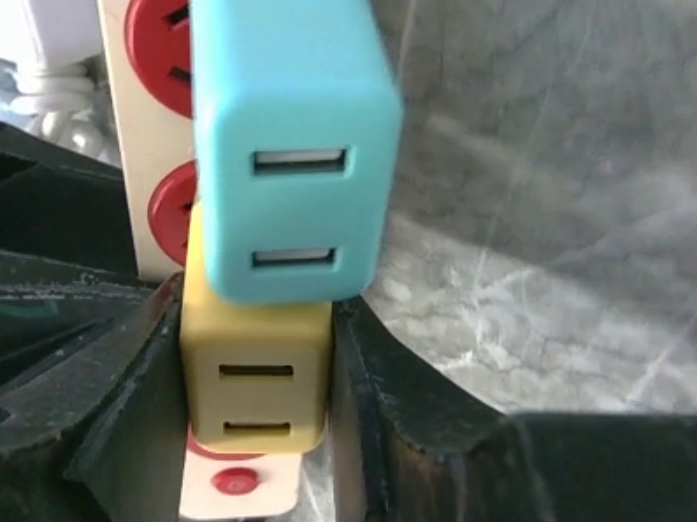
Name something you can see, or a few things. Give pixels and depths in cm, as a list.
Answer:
- light blue plug [290,137]: 8.4 cm
- yellow plug [255,373]: 12.1 cm

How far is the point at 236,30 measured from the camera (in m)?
0.087

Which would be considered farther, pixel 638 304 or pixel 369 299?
pixel 369 299

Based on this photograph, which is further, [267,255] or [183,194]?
[183,194]

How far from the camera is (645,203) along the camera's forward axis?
0.127 m

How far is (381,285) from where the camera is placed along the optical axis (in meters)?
0.195

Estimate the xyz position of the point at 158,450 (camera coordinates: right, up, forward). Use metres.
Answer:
(-0.031, -0.031, 0.114)

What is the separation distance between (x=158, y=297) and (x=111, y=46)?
0.047 meters

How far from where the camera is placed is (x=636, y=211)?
129 millimetres

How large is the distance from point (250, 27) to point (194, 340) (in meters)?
0.052

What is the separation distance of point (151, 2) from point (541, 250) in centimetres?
9.2

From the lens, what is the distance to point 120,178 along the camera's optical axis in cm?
18.1

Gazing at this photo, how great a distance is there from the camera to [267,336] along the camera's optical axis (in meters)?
0.114

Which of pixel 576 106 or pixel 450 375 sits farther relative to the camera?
pixel 450 375

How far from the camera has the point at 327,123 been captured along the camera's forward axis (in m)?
0.084

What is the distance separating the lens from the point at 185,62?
12.2 centimetres

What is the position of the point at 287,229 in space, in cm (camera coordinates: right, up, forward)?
(-0.9, 0.4, 9.5)

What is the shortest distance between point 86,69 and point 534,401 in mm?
212
